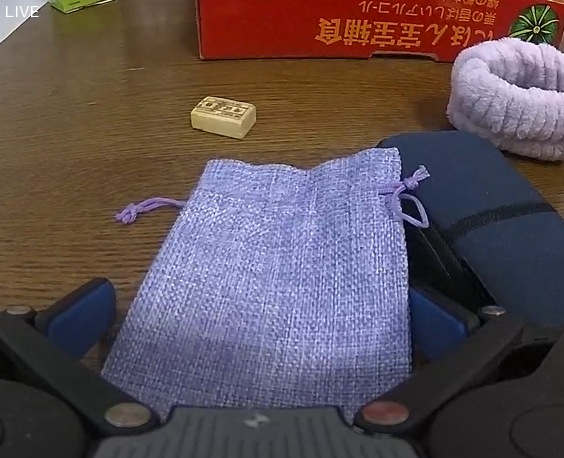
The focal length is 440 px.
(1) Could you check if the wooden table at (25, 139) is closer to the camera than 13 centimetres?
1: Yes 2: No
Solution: 2
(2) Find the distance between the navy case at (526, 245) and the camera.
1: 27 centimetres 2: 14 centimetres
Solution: 2
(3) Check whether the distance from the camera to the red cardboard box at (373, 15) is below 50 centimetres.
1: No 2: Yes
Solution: 2
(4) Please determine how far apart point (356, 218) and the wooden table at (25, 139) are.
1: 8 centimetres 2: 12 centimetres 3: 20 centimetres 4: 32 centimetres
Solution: 3
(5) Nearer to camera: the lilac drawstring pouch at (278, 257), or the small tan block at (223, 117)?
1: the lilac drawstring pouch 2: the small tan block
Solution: 1
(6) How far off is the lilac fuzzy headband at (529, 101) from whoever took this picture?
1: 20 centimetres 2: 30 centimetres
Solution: 1
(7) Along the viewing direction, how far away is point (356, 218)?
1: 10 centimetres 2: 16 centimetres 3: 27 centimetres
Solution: 2
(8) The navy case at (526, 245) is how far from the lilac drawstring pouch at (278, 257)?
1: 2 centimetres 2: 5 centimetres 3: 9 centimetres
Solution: 3
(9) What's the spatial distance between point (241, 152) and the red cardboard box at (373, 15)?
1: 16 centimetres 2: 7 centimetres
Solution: 1
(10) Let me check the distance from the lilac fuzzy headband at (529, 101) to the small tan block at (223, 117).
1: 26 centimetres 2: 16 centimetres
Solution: 2
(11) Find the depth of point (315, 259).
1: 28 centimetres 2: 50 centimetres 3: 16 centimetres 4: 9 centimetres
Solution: 3
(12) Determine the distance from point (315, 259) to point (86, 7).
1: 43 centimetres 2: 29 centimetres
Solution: 1
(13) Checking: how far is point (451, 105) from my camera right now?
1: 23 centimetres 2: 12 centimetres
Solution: 1
